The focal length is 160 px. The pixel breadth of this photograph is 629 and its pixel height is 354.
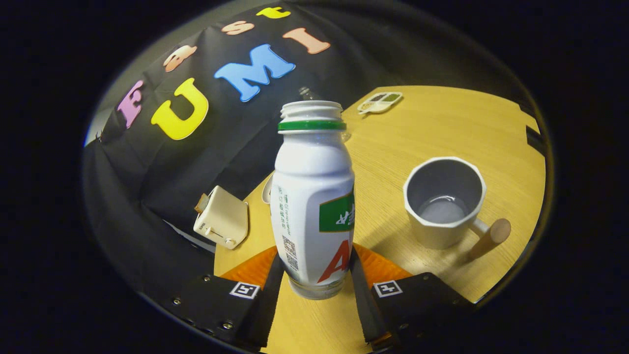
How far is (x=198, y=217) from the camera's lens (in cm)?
40.4

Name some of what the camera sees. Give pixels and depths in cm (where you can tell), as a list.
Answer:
- wooden counter (442, 123): 28.4 cm
- small cream toaster (222, 223): 38.6 cm
- cup (444, 201)
- orange coaster (381, 265): 9.8 cm

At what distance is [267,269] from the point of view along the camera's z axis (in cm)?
9.6

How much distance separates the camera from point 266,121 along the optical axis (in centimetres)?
65.5

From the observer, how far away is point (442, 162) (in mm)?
149

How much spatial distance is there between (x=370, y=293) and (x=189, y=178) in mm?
838

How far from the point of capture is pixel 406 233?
21.8 centimetres

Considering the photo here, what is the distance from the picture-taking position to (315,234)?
0.292 feet

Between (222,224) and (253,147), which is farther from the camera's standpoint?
(253,147)

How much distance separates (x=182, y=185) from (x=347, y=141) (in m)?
0.780

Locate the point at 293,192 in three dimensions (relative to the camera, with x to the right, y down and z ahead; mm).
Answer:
(-13, 5, 83)

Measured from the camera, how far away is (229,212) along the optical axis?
17.04 inches

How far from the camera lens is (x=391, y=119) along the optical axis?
414 mm

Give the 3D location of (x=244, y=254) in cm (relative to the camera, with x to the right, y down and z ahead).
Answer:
(-22.4, 24.7, 40.4)

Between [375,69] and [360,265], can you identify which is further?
[375,69]

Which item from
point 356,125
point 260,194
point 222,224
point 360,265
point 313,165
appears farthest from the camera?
point 260,194

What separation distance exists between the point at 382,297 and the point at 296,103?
0.418 ft

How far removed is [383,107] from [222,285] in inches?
23.94
